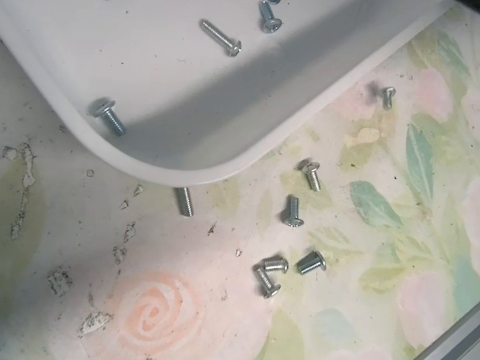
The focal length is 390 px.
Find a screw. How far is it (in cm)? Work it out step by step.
Position in the image: (233, 46)
Endpoints: (206, 20), (238, 53)
Apparent size = sqrt((238 - 206)^2 + (53 - 20)^2) = 46 px
Actual size: about 2.4 cm
Depth = focal length * actual size / apparent size = 390 * 2.4 / 46 = 20.3 cm
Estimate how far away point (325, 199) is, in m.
0.242
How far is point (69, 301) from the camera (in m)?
0.180
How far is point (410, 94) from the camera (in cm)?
27.8
